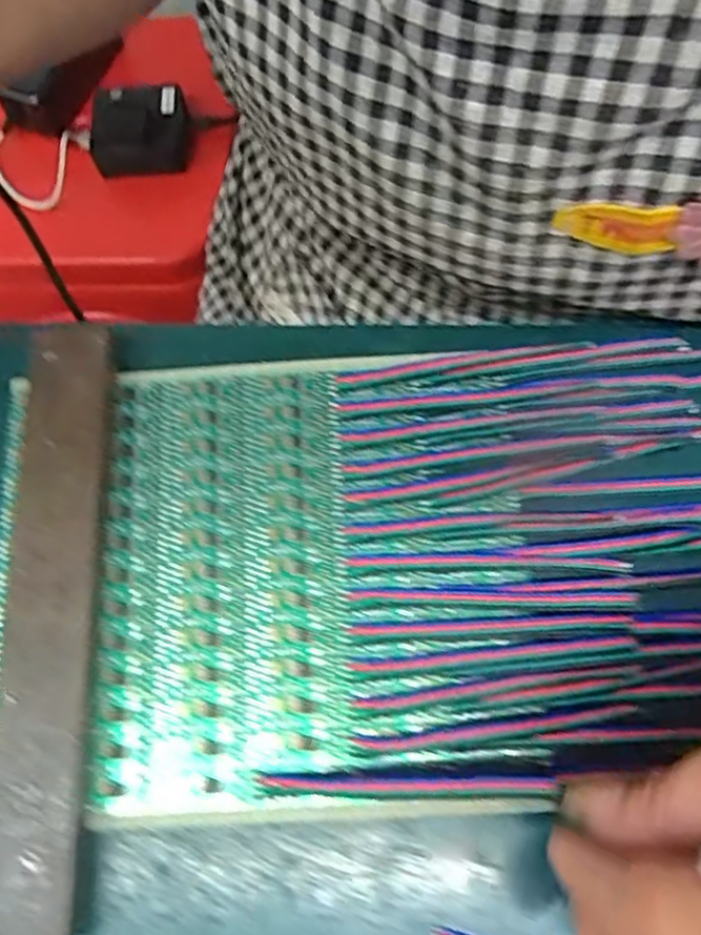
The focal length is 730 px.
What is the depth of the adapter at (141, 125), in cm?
63.6
